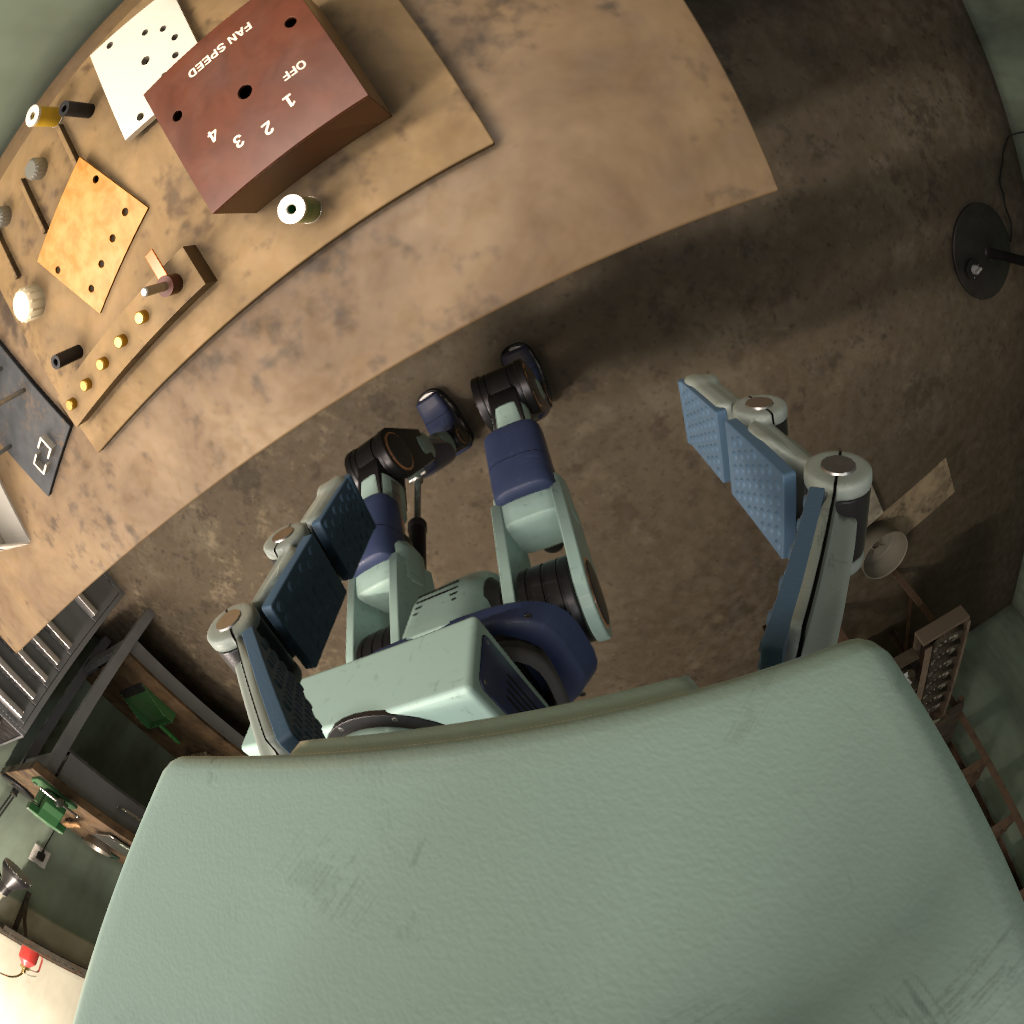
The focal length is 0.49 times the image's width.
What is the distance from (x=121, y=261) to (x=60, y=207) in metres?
0.103

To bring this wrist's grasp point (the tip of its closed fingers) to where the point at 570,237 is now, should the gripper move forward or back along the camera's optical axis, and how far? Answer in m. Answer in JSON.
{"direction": "forward", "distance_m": 0.173}

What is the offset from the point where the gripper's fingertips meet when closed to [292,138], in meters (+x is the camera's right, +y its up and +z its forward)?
(-0.140, 0.219, 0.066)

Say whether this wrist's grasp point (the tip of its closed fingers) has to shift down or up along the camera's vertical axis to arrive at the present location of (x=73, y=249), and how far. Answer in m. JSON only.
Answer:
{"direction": "up", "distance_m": 0.230}

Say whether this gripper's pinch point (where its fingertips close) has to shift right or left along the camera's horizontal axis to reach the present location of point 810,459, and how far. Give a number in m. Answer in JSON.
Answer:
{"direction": "right", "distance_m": 0.064}

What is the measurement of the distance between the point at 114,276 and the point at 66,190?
111 millimetres

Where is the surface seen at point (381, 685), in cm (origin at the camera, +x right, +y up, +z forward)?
(-10.7, -14.2, 38.9)

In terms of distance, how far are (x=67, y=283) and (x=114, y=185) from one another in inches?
4.37

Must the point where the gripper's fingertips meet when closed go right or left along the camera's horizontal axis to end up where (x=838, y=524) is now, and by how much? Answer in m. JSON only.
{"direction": "right", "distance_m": 0.064}

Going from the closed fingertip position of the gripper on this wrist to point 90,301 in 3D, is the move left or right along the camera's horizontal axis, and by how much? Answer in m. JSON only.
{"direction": "left", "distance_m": 0.402}

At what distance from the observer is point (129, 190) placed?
0.288 m

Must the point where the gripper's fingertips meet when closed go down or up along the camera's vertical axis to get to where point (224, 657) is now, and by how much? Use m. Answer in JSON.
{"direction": "down", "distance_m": 0.053}

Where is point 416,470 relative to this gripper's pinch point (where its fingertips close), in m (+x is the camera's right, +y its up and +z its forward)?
(-0.175, 0.059, 0.733)

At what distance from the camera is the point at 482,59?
26.7cm

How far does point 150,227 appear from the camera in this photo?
30.9cm

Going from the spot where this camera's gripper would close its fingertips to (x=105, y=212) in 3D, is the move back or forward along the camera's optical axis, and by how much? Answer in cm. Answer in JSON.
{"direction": "forward", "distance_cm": 12.0}

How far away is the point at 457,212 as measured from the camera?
33.3 cm

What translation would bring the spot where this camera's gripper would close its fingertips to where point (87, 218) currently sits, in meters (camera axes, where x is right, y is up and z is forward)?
(-0.387, 0.251, 0.118)

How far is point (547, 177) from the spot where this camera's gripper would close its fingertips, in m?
0.277

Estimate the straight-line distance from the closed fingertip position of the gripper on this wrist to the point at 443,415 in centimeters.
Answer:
112.0
